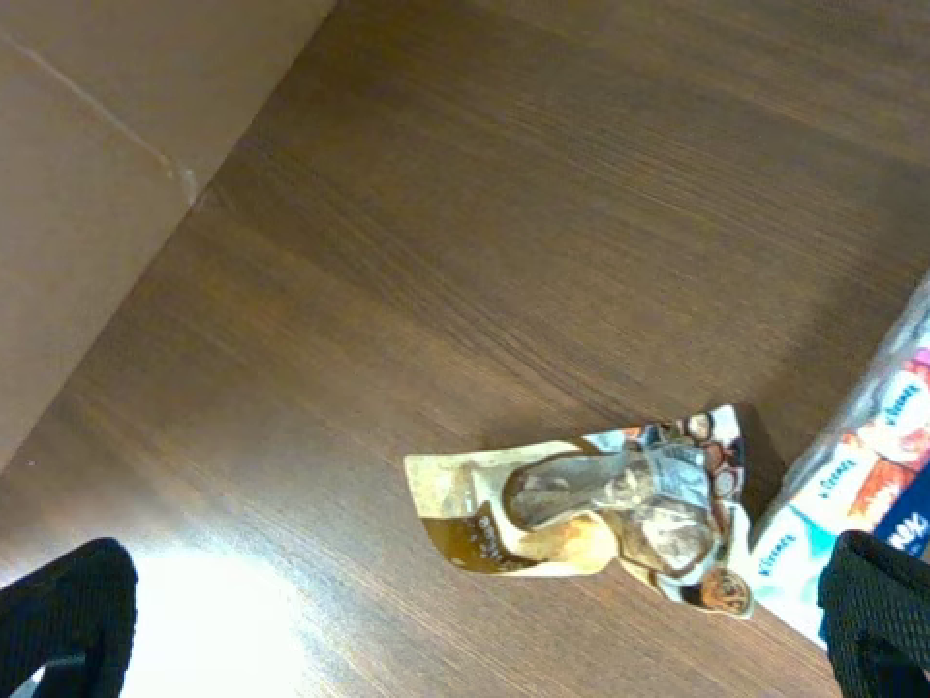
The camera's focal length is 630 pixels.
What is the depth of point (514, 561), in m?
0.380
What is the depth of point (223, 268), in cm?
55.0
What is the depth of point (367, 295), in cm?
51.1
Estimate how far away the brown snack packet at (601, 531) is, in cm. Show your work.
True span ≈ 17.9 cm
Edge pixels: (447, 556), (742, 510)
Apparent span = √((742 - 447)² + (556 - 510)²) = 299 px
Depth = focal length · true span / apparent span = 630 · 17.9 / 299 = 37.7 cm
